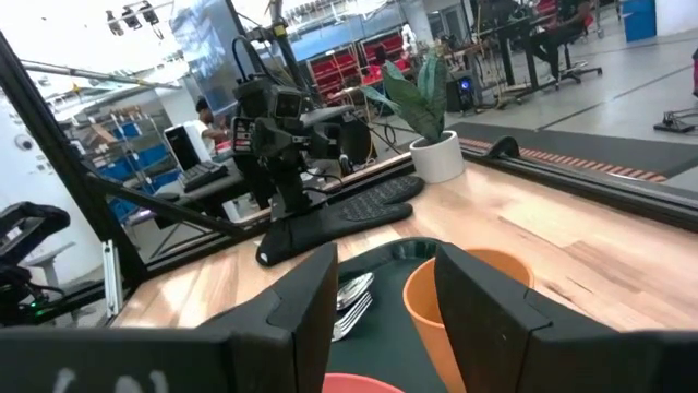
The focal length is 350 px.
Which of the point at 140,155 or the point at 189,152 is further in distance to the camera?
the point at 140,155

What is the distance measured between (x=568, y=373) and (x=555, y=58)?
6079 millimetres

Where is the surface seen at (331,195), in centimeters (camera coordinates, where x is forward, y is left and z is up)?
(80.3, 4.9, 1.1)

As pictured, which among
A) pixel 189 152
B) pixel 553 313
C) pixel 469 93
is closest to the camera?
pixel 553 313

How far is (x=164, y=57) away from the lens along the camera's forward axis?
471.0 centimetres

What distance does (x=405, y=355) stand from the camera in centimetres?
33.0

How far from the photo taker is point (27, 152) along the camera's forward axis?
3.673 meters

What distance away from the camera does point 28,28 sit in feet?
12.399

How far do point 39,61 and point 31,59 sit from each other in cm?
8.9

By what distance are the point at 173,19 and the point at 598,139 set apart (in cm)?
331.1

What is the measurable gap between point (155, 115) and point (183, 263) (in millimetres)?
5093

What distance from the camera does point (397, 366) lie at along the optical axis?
32.0 centimetres

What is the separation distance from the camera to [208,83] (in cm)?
132.2

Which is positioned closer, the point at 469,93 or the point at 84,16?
the point at 84,16

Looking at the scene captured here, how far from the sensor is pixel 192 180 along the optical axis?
1.211m

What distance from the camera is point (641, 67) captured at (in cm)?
451.1

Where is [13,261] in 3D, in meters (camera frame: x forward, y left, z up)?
(0.709, 0.687, -0.122)
